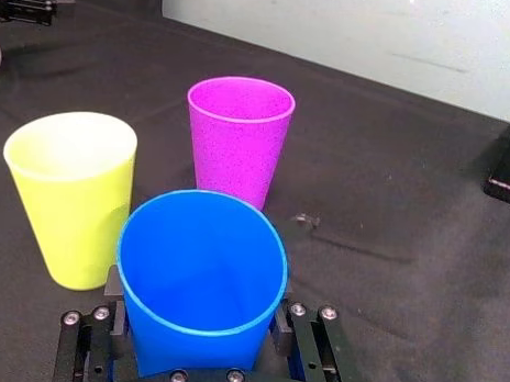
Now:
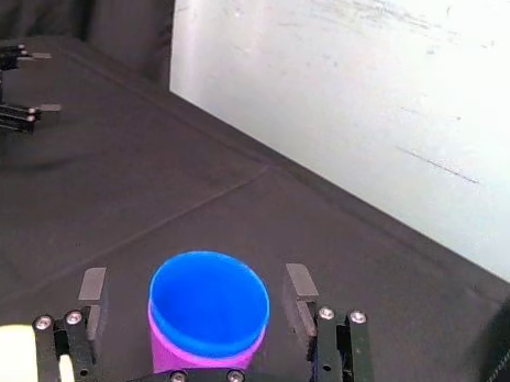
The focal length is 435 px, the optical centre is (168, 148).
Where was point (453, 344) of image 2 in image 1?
[458, 159]
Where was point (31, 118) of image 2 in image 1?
[48, 8]
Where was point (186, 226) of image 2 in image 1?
hidden
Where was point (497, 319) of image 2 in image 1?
[495, 142]
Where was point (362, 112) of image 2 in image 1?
[353, 25]
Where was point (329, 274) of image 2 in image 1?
[339, 124]
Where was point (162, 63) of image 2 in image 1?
[155, 8]
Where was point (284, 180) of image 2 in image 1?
[287, 68]
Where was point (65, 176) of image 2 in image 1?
[81, 78]
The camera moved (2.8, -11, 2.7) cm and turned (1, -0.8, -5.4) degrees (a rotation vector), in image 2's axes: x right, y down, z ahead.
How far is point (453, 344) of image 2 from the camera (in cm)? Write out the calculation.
In image 1: (458, 159)
Lens distortion: small
Corrected for the turn = (458, 159) rotated by (-1, 0.8, 5.4) degrees = (464, 195)
Shift in y = 195 - 344 = -149 px
Pixels from centre = 195 - 148 = 47 px
Depth = (focal length · move down - pixels from centre · move ahead) / shift = (435 · (-11) - 47 · 2.7) / (-149) = (-4785 - 126.9) / (-149) = -4911.9 / (-149) = 33.0 cm
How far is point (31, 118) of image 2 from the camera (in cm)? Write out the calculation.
In image 1: (48, 8)
Lens distortion: small
Corrected for the turn = (48, 8) rotated by (-1, 0.8, 5.4) degrees = (68, 7)
Shift in y = 7 - 118 = -111 px
Pixels from centre = 7 - 148 = -141 px
Depth = (focal length · move down - pixels from centre · move ahead) / shift = (435 · (-11) - (-141) · 2.7) / (-111) = (-4785 - (-380.7)) / (-111) = -4404.3 / (-111) = 39.7 cm
